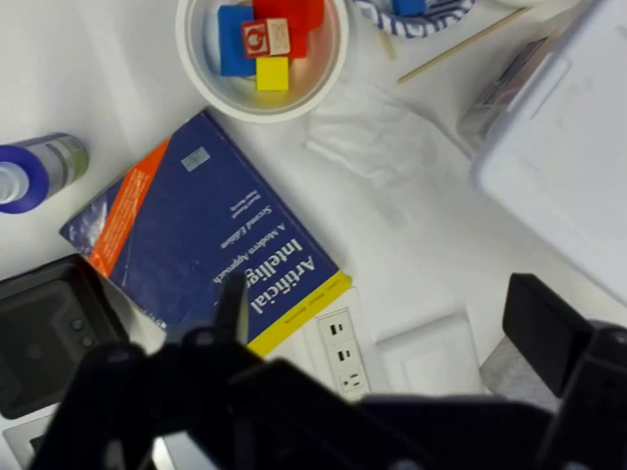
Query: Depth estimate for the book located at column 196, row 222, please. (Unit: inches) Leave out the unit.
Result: 18.7
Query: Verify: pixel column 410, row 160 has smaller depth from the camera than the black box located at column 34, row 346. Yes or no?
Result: No
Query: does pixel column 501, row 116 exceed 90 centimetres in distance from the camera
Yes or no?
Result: No
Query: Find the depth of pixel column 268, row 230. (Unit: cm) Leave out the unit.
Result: 49.4
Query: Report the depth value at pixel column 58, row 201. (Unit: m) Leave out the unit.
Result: 0.483
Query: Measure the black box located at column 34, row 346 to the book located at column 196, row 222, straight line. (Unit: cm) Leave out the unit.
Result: 19.3
